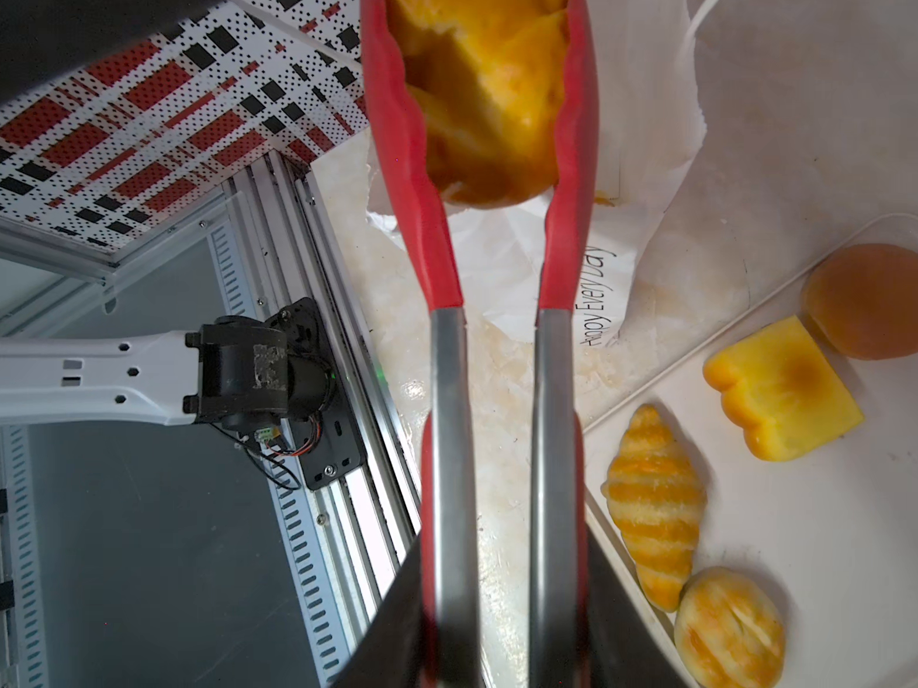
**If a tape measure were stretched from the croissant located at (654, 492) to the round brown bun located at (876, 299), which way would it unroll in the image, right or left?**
Right.

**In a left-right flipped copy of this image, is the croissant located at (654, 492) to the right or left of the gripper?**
Left.

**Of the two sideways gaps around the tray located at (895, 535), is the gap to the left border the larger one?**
Yes.

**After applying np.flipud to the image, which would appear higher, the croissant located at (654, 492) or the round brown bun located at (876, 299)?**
The croissant.

